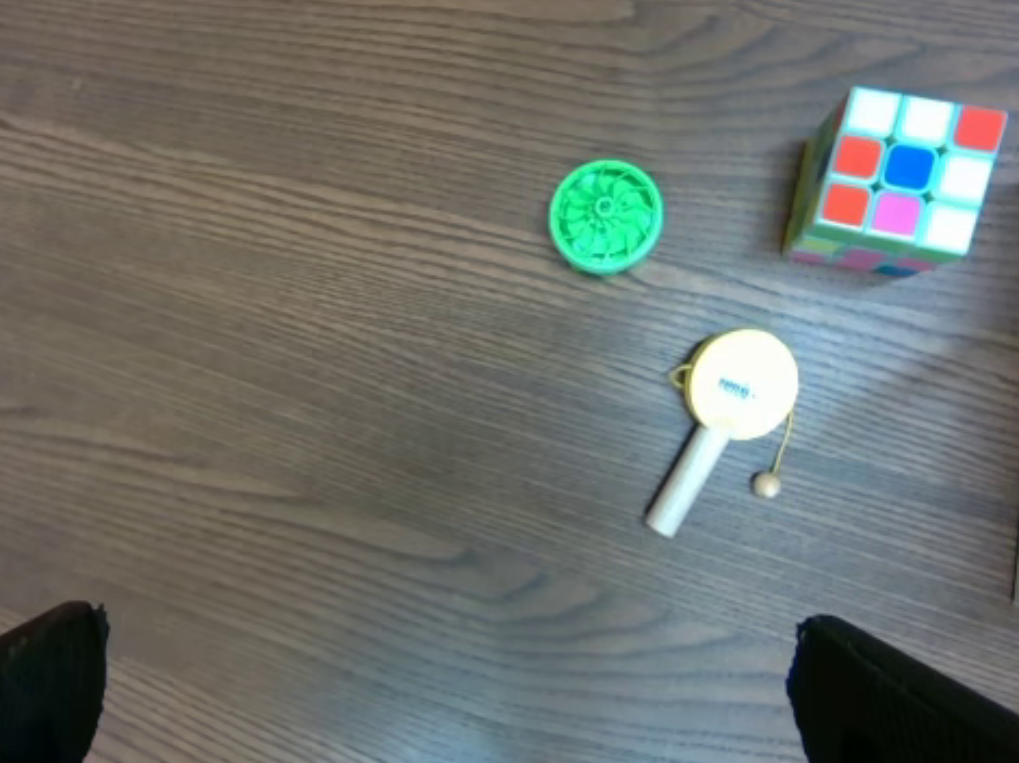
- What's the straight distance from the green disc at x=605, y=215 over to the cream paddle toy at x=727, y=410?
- about 10.4 centimeters
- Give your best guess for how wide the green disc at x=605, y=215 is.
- about 5.2 centimeters
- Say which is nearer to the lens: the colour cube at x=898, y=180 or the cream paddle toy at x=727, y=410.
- the colour cube
